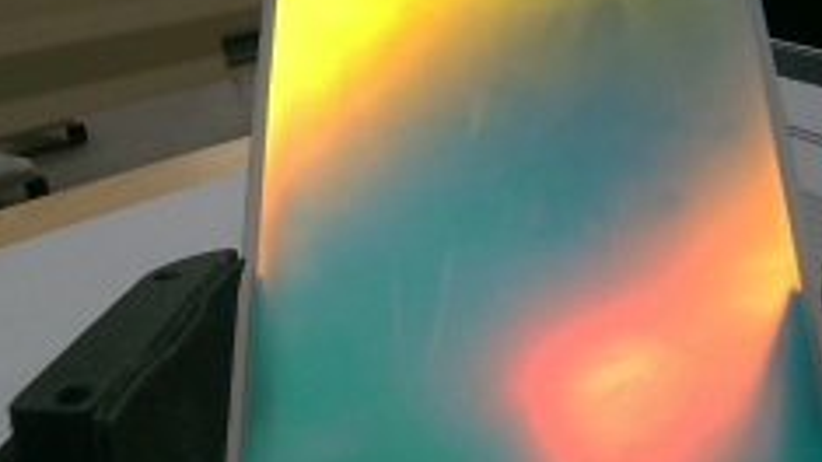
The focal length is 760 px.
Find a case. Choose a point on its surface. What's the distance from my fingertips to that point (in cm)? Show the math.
Where the fingertips would meet: at (513, 302), depth ≈ 11.4 cm
Case: at (529, 271), depth ≈ 8.6 cm
Ahead = object depth − fingertip depth = 8.6 − 11.4 = -2.8 cm
Right of the fingertips ≈ 0.0 cm
Down from the fingertips ≈ -0.5 cm
Straight-line distance = √(ahead² + right² + down²) = √((-2.8)² + 0.0² + (-0.5)²) = 2.8 cm
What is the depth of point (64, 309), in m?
0.33
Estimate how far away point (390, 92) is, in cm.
9.4
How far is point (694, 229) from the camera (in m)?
0.09
